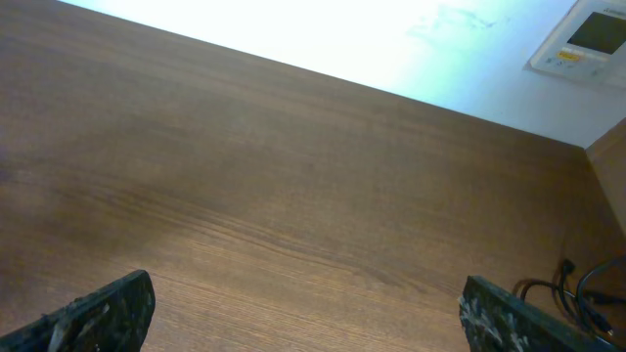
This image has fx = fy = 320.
Prompt: Range to the surface at <509, 261>?
Options: 98 cm | 199 cm | 48 cm
Response: 48 cm

Prompt: Range to the surface at <42, 151>?
Options: 22 cm | 45 cm | 10 cm | 5 cm
Response: 45 cm

Prompt: how much behind the surface at <379, 323> is the surface at <533, 26>
Options: 14 cm | 8 cm | 4 cm | 2 cm
Response: 14 cm

Prompt: The surface at <87, 307> vs the surface at <70, 125>: is the first one farther from the camera?
Options: Yes | No
Response: No

Prompt: At what distance from the camera does the surface at <513, 183> appear?
Options: 59 cm | 29 cm | 15 cm | 118 cm
Response: 59 cm

